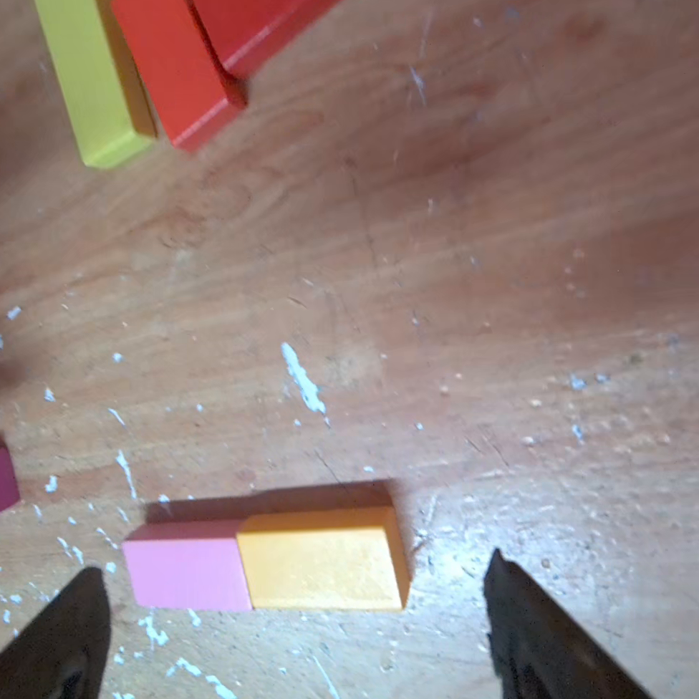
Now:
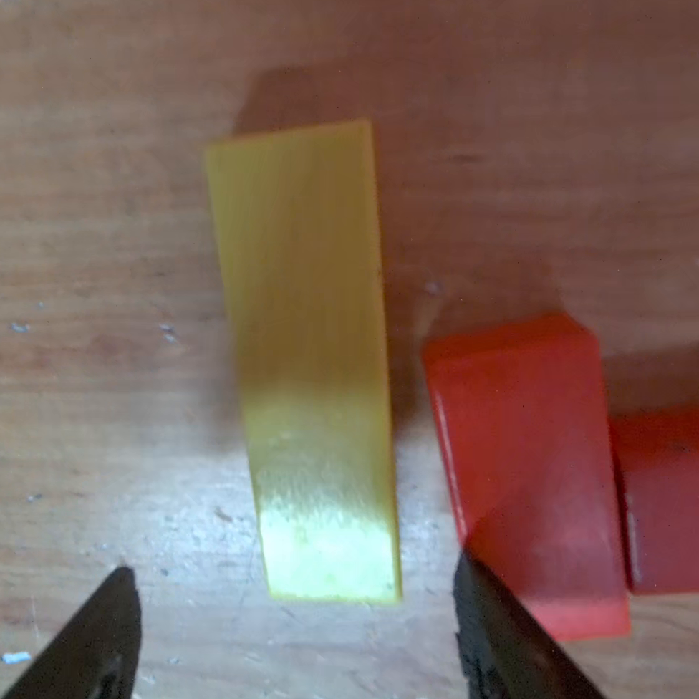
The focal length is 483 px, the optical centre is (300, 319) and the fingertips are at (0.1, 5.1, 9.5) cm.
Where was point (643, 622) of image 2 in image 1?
[279, 120]
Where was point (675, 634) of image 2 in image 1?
[299, 120]
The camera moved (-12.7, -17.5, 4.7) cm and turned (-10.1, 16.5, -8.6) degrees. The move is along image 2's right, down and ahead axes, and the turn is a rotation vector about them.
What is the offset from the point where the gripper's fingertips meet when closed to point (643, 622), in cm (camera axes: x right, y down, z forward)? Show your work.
Match in image 1: (279, 120)
Lens distortion: small
Corrected for the turn = (279, 120) rotated by (10.1, -16.5, 8.6) degrees = (167, -15)
Parallax in y = -15 - 622 = -637 px
Pixels from centre = -15 - 319 = -334 px
Depth = (focal length · move down - pixels from centre · move ahead) / parallax = (483 · (-17.5) - (-334) · 4.7) / (-637) = (-8452.5 - (-1569.8)) / (-637) = -6882.7 / (-637) = 10.8 cm
Right of the camera ≈ 7.7 cm
Down from the camera ≈ 6.3 cm
From the fingertips = (right, down, depth) - fingertips = (7.7, 6.3, 10.8) - (0.1, 5.1, 9.5) = (7.6, 1.2, 1.3) cm
Would the fingertips close on that exact spot? no
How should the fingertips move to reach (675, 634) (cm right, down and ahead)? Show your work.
Match in image 1: (299, 120)
Lens distortion: small
Corrected for the turn = (299, 120) rotated by (10.1, -16.5, 8.6) degrees = (191, -7)
Parallax in y = -7 - 634 = -641 px
Pixels from centre = -7 - 319 = -326 px
Depth = (focal length · move down - pixels from centre · move ahead) / parallax = (483 · (-17.5) - (-326) · 4.7) / (-641) = (-8452.5 - (-1532.2)) / (-641) = -6920.3 / (-641) = 10.8 cm
Right of the camera ≈ 8.4 cm
Down from the camera ≈ 6.6 cm
From the fingertips = (right, down, depth) - fingertips = (8.4, 6.6, 10.8) - (0.1, 5.1, 9.5) = (8.3, 1.5, 1.3) cm
Would the fingertips close on that exact spot? no
